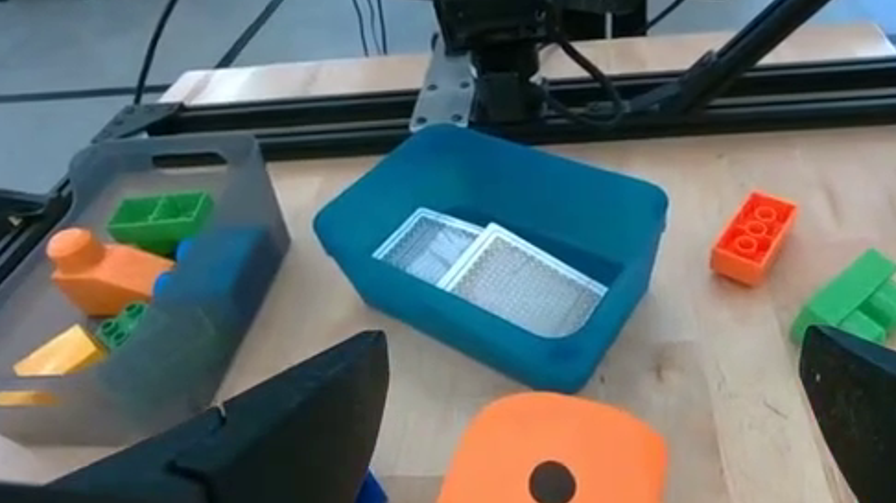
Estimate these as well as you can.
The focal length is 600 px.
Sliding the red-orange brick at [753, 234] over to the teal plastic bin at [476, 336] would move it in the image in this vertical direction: down.
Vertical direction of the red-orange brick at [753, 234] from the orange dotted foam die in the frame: up
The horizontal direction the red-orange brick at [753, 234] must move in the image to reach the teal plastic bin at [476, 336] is left.
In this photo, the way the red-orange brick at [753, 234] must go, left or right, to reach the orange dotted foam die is left.
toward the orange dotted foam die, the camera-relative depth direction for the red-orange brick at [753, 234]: closer
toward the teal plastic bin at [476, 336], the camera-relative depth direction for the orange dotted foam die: farther
